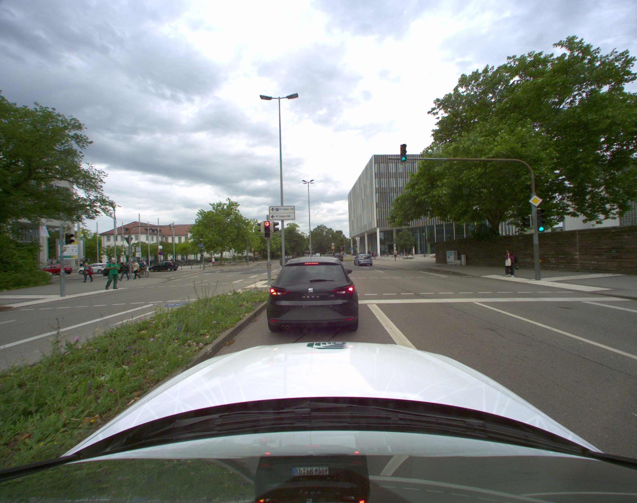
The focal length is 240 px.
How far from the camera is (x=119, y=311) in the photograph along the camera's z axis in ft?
25.0

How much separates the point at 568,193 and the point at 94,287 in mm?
36434

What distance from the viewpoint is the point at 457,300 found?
7.16 metres

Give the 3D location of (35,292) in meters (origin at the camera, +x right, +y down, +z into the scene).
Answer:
(-16.15, 2.29, 14.08)

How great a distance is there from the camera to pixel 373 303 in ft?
22.9

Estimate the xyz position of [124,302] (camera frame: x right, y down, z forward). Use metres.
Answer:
(-7.54, 1.95, 9.50)

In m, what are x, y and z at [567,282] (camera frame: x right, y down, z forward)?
(10.64, 1.31, 10.05)

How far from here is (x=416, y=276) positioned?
15.0 meters

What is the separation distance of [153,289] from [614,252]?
2395 cm

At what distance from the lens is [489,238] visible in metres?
18.6

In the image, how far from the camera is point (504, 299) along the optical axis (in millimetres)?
7257

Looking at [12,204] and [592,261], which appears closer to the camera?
[592,261]

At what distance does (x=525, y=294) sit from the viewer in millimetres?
7875

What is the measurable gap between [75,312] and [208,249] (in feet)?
133

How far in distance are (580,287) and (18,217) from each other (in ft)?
117

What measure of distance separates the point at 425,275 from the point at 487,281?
4.30 metres

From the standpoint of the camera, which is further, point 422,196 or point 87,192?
point 87,192

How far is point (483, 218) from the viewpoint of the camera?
67.1 feet

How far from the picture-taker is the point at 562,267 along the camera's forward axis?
44.5ft

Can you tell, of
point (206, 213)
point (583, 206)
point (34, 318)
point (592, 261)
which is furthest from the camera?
point (206, 213)

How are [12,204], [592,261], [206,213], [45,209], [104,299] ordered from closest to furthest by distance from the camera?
1. [104,299]
2. [592,261]
3. [12,204]
4. [45,209]
5. [206,213]

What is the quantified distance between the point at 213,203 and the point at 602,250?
155ft
